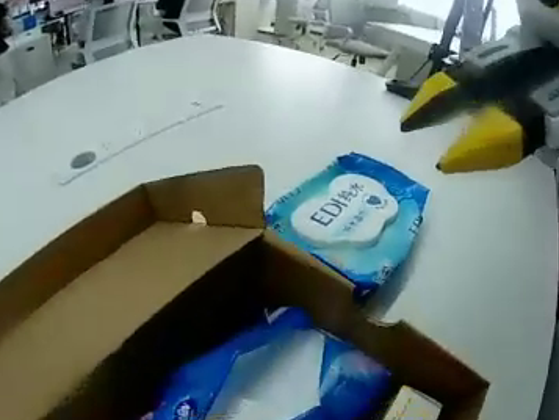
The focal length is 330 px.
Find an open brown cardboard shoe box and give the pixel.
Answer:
(38, 367)

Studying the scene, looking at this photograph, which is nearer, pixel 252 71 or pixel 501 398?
pixel 501 398

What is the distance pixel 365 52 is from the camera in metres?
2.545

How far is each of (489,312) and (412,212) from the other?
0.127m

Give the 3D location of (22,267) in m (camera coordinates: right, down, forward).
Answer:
(-0.208, 0.034, 0.205)

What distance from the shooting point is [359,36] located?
103.15 inches

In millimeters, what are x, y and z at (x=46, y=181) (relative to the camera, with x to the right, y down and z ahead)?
(-316, -56, 370)

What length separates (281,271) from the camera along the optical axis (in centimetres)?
18.9

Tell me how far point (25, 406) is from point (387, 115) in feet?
2.086

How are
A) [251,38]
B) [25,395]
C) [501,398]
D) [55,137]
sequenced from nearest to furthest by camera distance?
[25,395], [501,398], [55,137], [251,38]

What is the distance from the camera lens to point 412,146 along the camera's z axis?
49.3cm

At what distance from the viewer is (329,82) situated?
0.682 m

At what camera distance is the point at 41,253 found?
0.717 ft

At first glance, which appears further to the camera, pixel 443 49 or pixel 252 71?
pixel 443 49

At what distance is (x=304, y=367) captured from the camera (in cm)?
16.1

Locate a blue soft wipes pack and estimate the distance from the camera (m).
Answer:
(265, 406), 0.140 m

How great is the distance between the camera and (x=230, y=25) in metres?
3.302

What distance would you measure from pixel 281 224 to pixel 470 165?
160 millimetres

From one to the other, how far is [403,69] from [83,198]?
2227 mm

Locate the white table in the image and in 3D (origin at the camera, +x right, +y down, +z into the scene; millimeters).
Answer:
(163, 101), at (-207, -204, 552)
